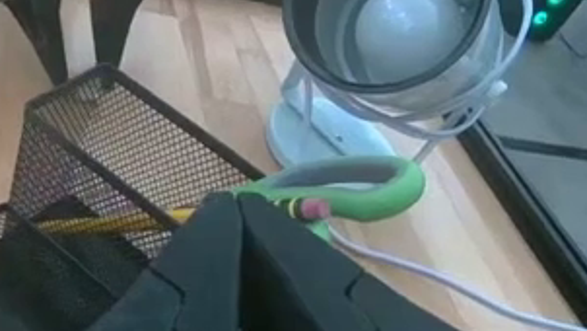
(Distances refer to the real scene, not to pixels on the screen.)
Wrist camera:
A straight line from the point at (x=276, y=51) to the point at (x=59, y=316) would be 33.8 centimetres long.
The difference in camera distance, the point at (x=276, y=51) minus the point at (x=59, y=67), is 17.2 centimetres.
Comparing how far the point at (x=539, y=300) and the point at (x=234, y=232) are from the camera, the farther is the point at (x=539, y=300).
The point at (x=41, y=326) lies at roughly 28.2 centimetres from the camera.
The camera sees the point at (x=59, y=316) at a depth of 29.1 centimetres.
